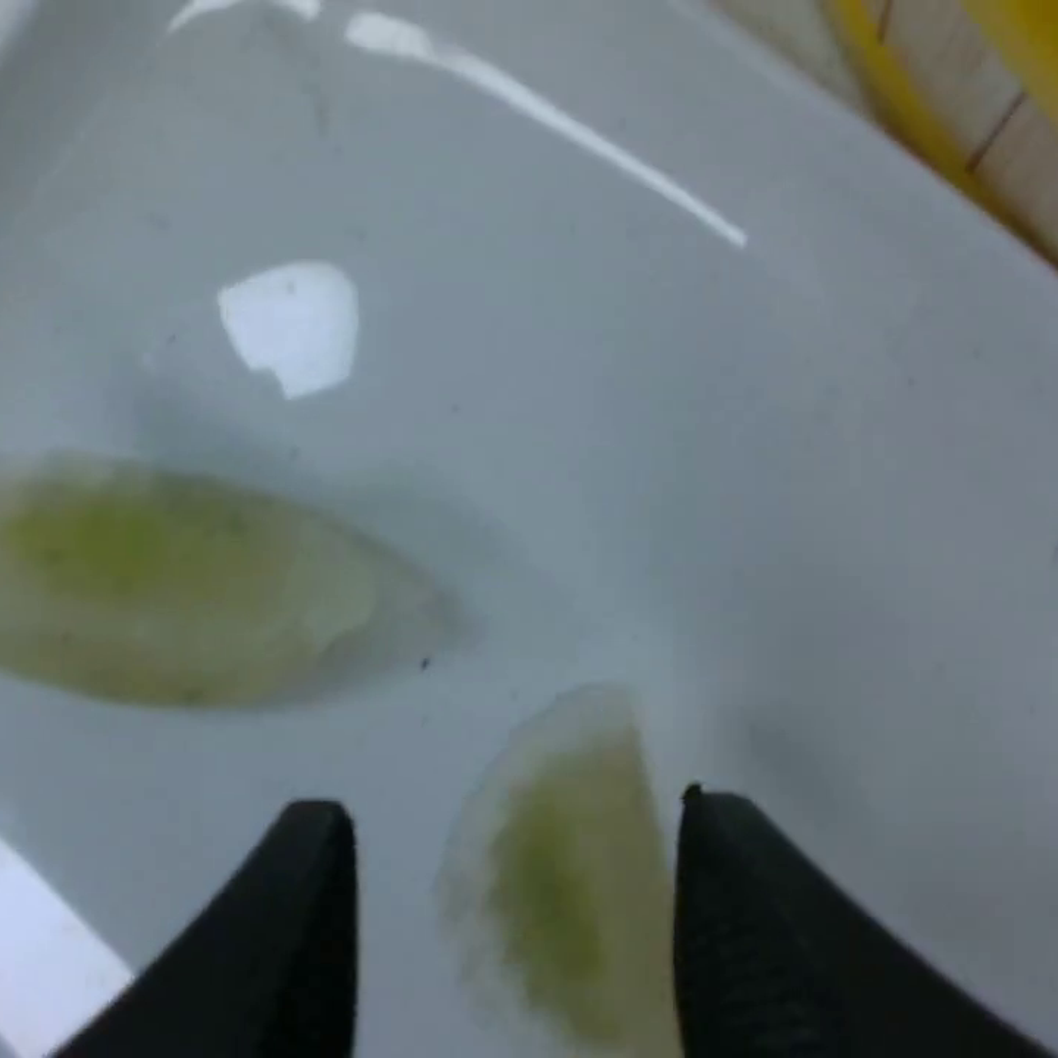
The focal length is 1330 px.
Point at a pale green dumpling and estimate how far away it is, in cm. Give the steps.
Position in the image: (147, 585)
Opposite edges: (97, 695), (149, 467)
Apparent size = √((149 − 97)² + (695 − 467)²) = 234 px
True size ≈ 3.6 cm
Distance = focal length × true size ÷ apparent size = 1330 × 3.6 ÷ 234 = 20.5 cm
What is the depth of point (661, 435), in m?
0.190
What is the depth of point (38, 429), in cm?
20.9
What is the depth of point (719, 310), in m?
0.188
